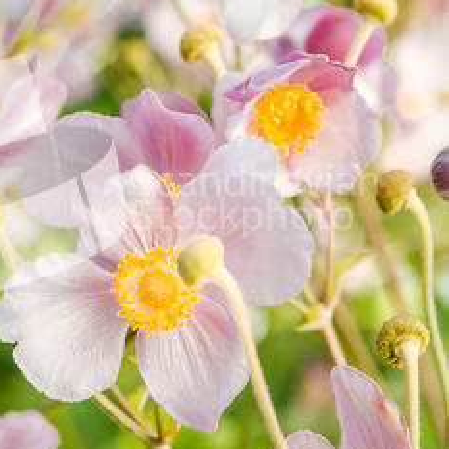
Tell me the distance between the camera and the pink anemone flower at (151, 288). Roughly 23.3 cm.
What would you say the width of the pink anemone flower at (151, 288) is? Roughly 5.6 cm.
